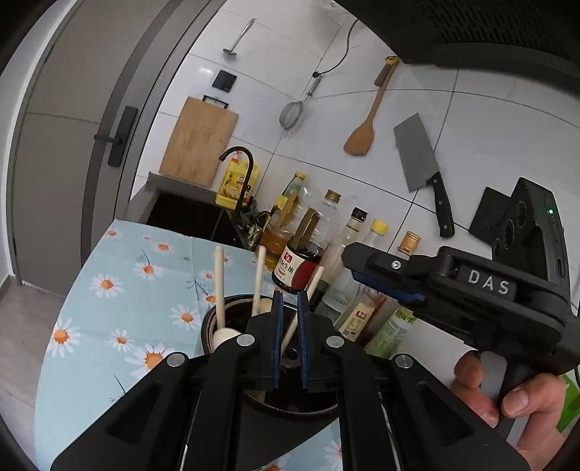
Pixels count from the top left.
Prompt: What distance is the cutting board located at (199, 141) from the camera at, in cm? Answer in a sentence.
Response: Relative to the camera, the cutting board located at (199, 141) sits at a depth of 85.3 cm.

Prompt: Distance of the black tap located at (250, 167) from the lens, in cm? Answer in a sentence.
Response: The black tap located at (250, 167) sits 87.3 cm from the camera.

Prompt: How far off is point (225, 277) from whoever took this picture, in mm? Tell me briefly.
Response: The range from the camera to point (225, 277) is 469 mm.

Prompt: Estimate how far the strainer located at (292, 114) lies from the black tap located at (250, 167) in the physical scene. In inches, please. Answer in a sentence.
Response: Measured point to point, the black tap located at (250, 167) and the strainer located at (292, 114) are 11.6 in apart.

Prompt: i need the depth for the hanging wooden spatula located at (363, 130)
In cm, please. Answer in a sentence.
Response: Along the camera's viewing axis, the hanging wooden spatula located at (363, 130) is 54.2 cm out.

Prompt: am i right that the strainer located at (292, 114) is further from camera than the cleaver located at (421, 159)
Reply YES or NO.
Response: YES

